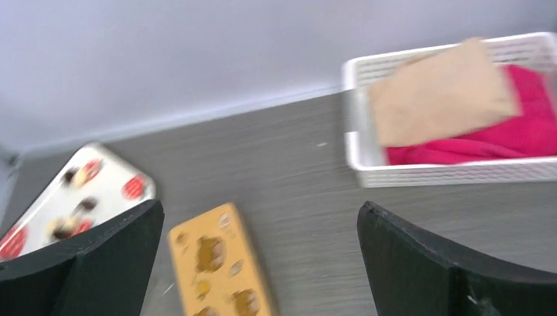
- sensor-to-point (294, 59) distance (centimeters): 59.8
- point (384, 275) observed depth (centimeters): 11.7
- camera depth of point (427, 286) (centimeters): 8.7
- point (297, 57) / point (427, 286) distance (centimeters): 54.7
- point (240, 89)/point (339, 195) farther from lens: point (240, 89)
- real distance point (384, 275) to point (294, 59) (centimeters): 52.5
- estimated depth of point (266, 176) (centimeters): 59.3
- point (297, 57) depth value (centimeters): 59.3
